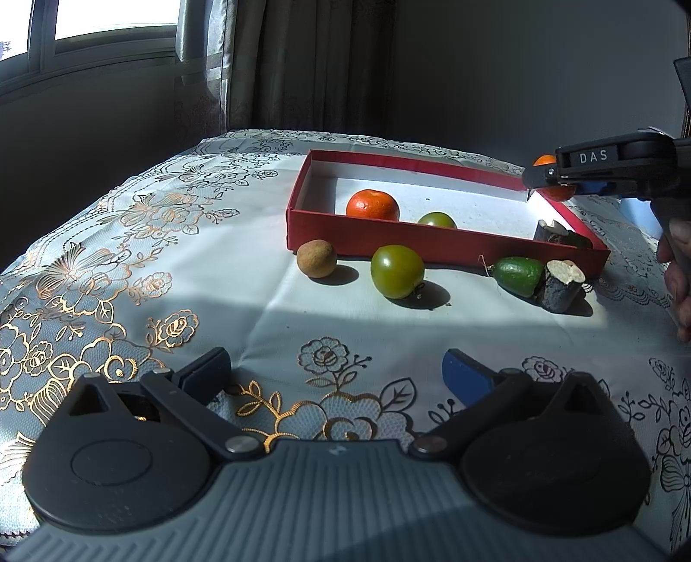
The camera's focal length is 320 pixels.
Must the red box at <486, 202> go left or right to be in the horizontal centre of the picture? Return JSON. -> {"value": "left"}
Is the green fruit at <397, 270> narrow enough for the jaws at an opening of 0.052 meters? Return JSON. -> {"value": true}
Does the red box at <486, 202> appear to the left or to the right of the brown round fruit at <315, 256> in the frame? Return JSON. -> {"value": "right"}
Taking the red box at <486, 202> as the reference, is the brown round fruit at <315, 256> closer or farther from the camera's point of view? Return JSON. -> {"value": "closer"}
